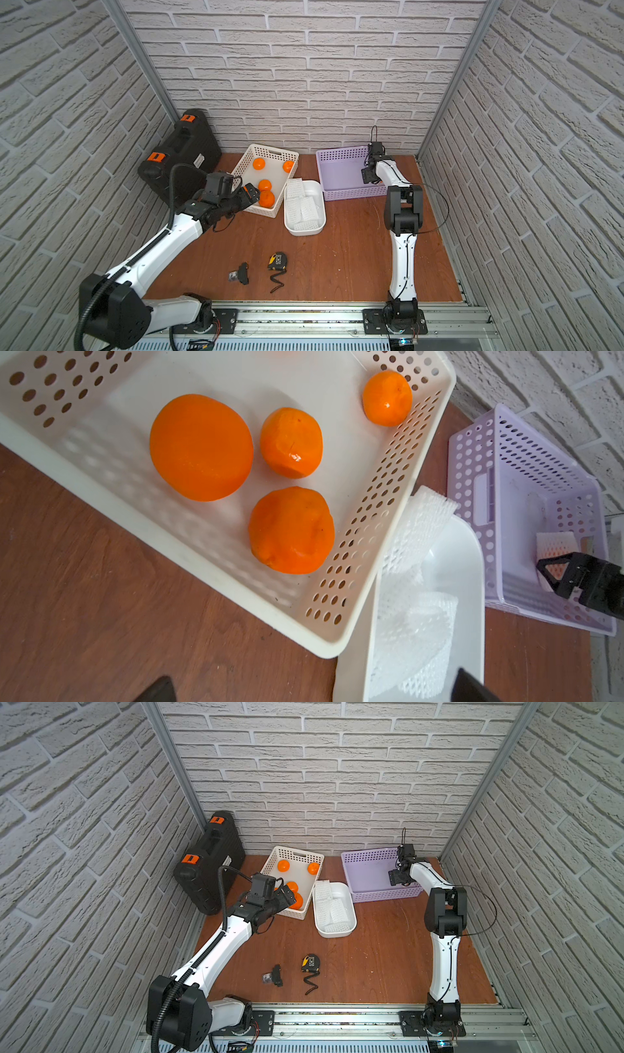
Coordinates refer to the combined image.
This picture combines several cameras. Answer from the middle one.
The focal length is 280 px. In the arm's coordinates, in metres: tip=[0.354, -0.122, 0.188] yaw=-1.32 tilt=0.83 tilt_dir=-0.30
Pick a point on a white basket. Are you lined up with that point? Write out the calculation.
White basket: at (64, 364)
Going straight down, the gripper lands at: (215, 625)
Error right in the image: about -0.111 m
Error up in the image: about 0.155 m
Image right, in the arm's axes = (cos(yaw), sin(yaw)) = (cos(-1.32), sin(-1.32)) = (0.248, -0.969)
Image up, in the arm's axes = (-sin(yaw), cos(yaw)) = (0.969, 0.248)
Move = error right * image right + error up * image up = -0.111 * (0.248, -0.969) + 0.155 * (0.969, 0.248) = (0.123, 0.146) m
Target = tip + move = (0.354, -0.122) + (0.123, 0.146) = (0.477, 0.024) m
Length of the move = sqrt(0.123^2 + 0.146^2) = 0.191 m
Lined up (within 0.02 m)? 0.191 >= 0.02, so no
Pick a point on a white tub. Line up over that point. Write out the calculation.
White tub: at (463, 568)
Going straight down, the gripper lands at: (215, 625)
Error right in the image: about 0.278 m
Error up in the image: about 0.051 m
Image right, in the arm's axes = (cos(yaw), sin(yaw)) = (cos(-1.32), sin(-1.32)) = (0.248, -0.969)
Image up, in the arm's axes = (-sin(yaw), cos(yaw)) = (0.969, 0.248)
Move = error right * image right + error up * image up = 0.278 * (0.248, -0.969) + 0.051 * (0.969, 0.248) = (0.118, -0.257) m
Target = tip + move = (0.354, -0.122) + (0.118, -0.257) = (0.472, -0.379) m
Length of the move = sqrt(0.118^2 + (-0.257)^2) = 0.283 m
Lined up already (within 0.02 m)? 0.283 >= 0.02, so no
